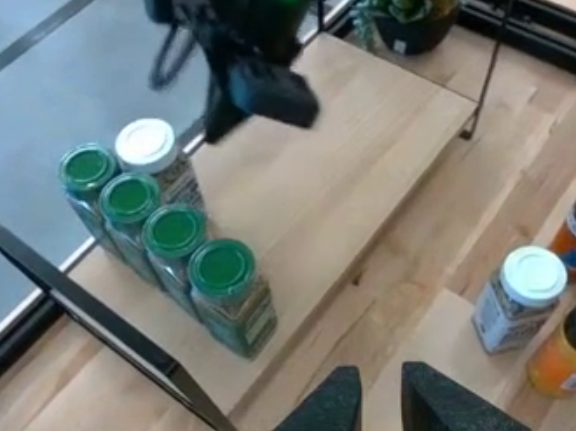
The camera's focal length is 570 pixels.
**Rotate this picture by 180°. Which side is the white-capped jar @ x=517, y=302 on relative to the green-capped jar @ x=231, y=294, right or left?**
Left

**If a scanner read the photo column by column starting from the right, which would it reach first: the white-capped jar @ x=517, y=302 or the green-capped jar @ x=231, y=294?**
The white-capped jar

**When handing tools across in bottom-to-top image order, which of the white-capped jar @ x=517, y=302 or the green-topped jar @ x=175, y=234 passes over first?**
The white-capped jar

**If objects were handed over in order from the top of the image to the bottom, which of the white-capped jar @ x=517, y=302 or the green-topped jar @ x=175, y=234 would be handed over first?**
The green-topped jar

